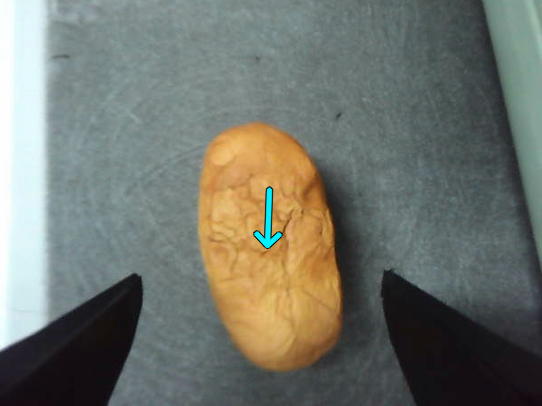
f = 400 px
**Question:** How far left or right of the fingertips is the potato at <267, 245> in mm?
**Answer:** 1 mm to the right.

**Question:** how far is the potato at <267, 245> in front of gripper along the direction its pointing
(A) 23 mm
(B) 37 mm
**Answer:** A

